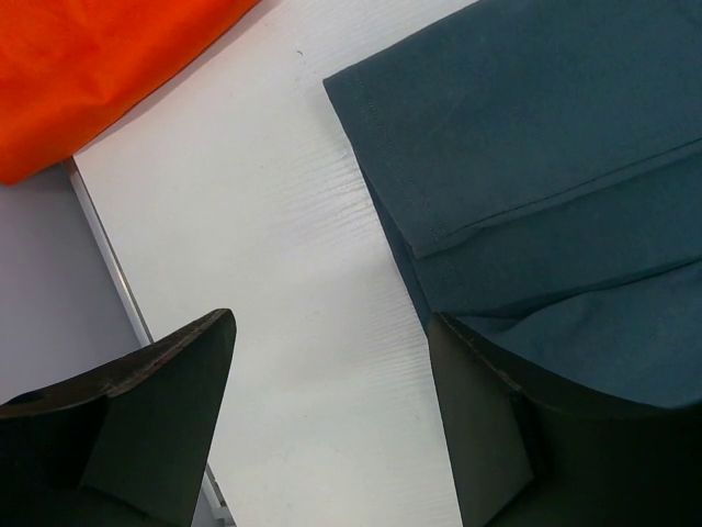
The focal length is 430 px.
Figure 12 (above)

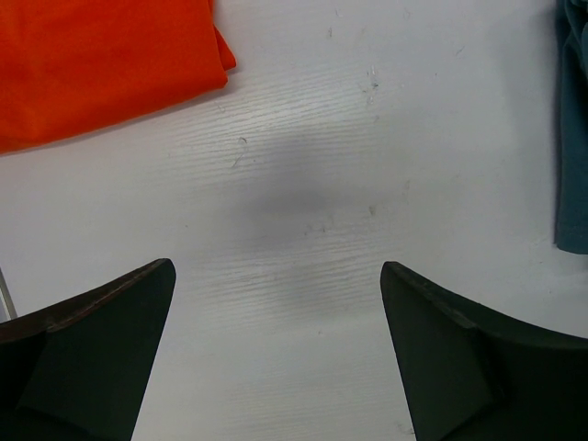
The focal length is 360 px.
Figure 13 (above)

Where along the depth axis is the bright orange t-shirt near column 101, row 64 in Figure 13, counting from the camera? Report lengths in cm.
20.9
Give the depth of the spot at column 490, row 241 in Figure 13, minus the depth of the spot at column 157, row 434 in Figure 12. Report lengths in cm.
17.1
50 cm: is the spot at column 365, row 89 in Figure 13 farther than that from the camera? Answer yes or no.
no
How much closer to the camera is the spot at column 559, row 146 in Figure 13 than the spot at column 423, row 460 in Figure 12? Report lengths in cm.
3.9
